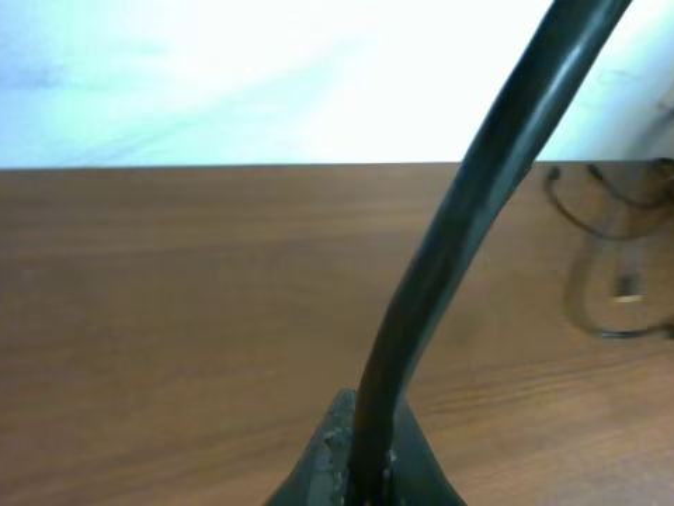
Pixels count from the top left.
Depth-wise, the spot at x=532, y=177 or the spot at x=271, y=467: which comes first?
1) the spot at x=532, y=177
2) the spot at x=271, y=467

2

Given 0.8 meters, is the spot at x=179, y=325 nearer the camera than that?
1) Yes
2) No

1

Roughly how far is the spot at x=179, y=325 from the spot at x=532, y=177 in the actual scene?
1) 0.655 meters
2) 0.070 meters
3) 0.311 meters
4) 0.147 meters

1

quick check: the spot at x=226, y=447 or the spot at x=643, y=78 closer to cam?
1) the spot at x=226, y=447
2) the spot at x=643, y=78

1

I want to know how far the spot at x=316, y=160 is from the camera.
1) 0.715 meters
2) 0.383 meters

1

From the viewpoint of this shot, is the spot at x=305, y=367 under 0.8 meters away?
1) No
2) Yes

2

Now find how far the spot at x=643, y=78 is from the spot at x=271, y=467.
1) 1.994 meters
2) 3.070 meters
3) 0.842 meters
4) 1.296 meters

3

